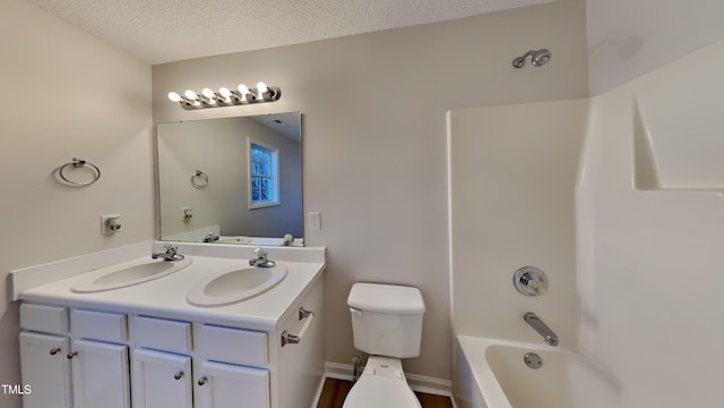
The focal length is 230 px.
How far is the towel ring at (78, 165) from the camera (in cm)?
130.6
